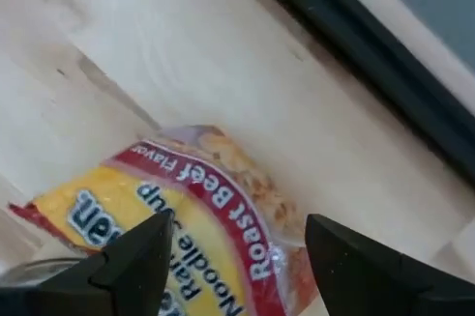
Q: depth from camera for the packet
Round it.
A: Somewhere near 0.12 m.
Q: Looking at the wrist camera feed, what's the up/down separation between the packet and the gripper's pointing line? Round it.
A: That's 0.03 m down, gripper frame.
